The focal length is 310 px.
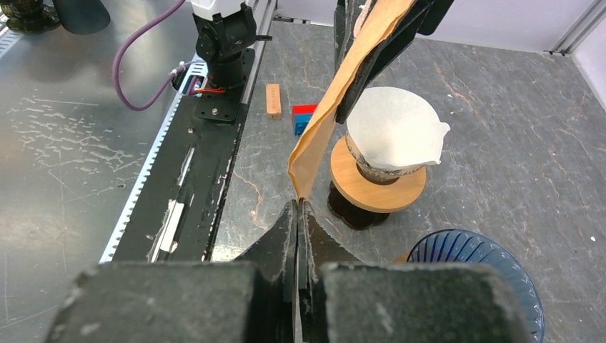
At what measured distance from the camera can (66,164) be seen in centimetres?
45.6

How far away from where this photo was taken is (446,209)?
1.531 ft

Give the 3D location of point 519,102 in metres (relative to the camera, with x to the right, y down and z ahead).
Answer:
(0.435, -0.140, 0.613)

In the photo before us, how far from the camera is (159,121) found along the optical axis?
0.514 m

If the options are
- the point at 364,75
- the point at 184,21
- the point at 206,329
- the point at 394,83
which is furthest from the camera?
the point at 184,21

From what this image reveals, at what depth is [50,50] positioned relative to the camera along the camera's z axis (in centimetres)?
58.4

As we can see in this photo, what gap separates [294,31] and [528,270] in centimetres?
61.6

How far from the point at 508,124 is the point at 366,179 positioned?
15.36 inches

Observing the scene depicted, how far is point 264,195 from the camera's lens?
1.501 feet

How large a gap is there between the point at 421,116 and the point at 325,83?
0.966ft

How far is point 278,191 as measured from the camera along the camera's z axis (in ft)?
1.517

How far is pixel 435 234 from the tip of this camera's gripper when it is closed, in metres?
0.135

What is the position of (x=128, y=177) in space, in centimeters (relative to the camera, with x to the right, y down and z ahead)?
(-25.5, 0.7, 45.2)

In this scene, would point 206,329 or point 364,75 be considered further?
point 364,75

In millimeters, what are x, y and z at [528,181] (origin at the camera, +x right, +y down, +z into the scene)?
(377, 14, 509)

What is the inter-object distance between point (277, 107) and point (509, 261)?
40.7cm

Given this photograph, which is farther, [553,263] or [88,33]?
[88,33]

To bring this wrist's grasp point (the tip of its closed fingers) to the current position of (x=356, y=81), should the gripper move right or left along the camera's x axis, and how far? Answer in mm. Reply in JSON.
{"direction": "right", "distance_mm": 28}

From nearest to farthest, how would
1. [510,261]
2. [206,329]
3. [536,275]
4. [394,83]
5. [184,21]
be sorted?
1. [206,329]
2. [510,261]
3. [536,275]
4. [394,83]
5. [184,21]

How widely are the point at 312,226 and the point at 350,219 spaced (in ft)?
1.131

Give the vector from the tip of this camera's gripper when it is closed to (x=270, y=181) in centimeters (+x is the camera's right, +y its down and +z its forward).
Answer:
(-4.6, -0.3, 32.1)

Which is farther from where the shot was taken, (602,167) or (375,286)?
(602,167)

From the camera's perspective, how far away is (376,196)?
1.174ft

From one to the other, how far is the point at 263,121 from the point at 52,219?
0.332 m

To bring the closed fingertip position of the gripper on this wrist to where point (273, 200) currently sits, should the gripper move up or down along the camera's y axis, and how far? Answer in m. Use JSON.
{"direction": "down", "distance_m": 0.024}

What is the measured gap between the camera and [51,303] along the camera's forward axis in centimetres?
35.7

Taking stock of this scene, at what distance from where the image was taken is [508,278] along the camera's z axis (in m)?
0.226
